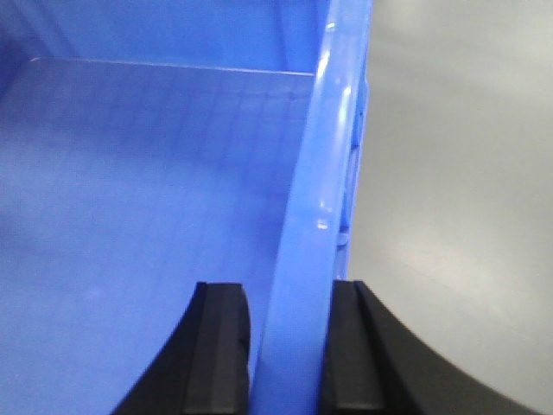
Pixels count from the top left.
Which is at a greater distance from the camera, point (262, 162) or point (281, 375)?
Point (262, 162) is farther.

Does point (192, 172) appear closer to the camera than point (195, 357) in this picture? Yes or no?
No.

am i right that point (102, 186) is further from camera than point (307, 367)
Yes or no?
Yes.

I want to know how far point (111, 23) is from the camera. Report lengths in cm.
Close to 33.7 centimeters.

